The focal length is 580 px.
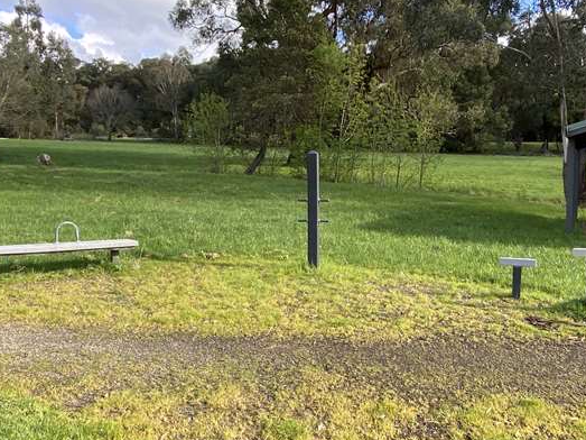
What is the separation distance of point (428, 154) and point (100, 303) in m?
17.5

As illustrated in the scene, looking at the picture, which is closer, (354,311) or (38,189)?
(354,311)

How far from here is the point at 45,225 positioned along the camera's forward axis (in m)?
9.80

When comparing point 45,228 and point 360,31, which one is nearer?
point 45,228

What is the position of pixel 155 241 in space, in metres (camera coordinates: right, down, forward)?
(-2.02, 0.32, 8.44)

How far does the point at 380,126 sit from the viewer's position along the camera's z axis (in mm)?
20661

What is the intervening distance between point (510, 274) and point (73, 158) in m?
31.4

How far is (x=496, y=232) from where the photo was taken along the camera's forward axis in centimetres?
1033

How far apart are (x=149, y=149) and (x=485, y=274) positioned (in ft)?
152

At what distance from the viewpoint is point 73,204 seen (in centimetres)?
1306

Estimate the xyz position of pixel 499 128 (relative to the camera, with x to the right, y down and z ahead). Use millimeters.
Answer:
(22191, -9827, 61952)

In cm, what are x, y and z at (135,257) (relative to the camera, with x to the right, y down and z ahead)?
(-204, 49, 744)

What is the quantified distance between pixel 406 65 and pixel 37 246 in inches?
928

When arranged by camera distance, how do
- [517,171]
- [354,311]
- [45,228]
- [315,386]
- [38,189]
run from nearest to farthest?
[315,386] < [354,311] < [45,228] < [38,189] < [517,171]

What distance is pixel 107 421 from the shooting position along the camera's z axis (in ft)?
9.84

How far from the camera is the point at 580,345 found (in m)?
4.38

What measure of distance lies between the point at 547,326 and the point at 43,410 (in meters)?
3.90

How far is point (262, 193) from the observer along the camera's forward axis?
1673 cm

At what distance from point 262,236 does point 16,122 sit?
1167 inches

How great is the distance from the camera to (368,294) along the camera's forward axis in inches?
230

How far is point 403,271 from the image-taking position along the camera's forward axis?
23.0 ft

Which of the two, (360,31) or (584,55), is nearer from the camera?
(584,55)

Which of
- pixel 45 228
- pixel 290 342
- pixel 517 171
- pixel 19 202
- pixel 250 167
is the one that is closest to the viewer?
pixel 290 342
